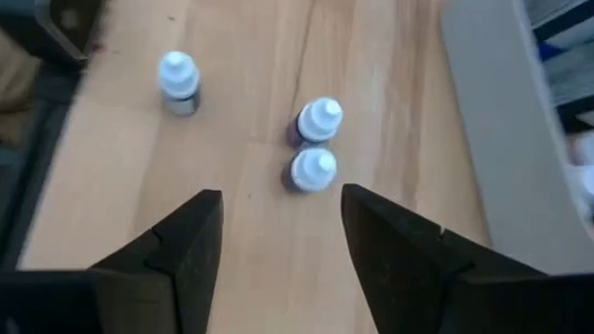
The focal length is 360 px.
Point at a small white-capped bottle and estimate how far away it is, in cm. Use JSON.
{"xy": [178, 74], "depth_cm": 14.8}
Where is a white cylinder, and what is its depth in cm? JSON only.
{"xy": [315, 167], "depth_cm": 14.3}
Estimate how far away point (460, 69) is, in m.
0.198
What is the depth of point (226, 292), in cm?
16.6
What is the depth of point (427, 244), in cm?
6.8
